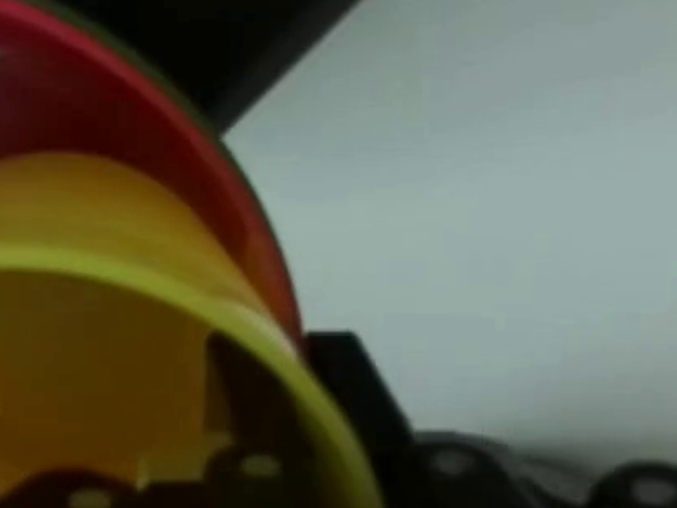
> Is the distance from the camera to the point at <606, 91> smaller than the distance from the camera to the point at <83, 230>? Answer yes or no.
no
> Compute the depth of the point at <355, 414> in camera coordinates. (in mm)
The distance between the lens and the point at <355, 414> is 145mm.
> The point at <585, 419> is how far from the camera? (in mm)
In camera coordinates, the point at <585, 419> has a depth of 474mm.
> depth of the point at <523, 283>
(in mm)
The estimated depth of the point at <523, 283> from the camera is 451mm.
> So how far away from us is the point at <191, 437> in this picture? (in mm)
From the look of it, the point at <191, 437> is 201mm from the camera.
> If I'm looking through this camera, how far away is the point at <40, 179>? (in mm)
From the look of it, the point at <40, 179> is 167mm from the camera.
